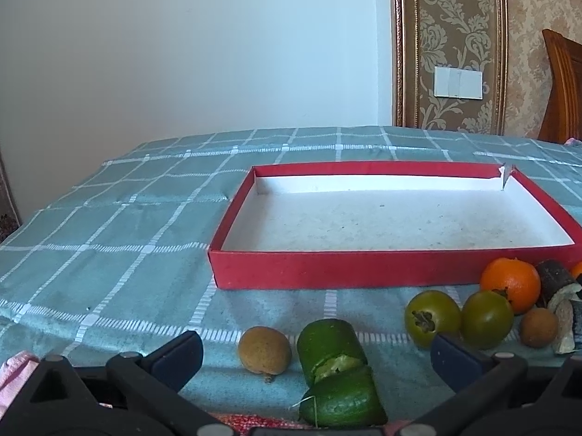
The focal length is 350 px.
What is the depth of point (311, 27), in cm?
78.2
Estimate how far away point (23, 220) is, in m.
0.84
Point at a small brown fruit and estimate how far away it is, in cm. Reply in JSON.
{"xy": [539, 325], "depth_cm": 17.6}
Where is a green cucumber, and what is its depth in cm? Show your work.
Location: (327, 346)
Edges: (299, 358), (357, 336)
Size in the image = sqrt((357 - 299)^2 + (358 - 336)^2) = 62 px
Real size: about 3.1 cm
Distance = focal length * real size / size in the image = 350 * 3.1 / 62 = 17.5 cm
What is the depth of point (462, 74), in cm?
84.3
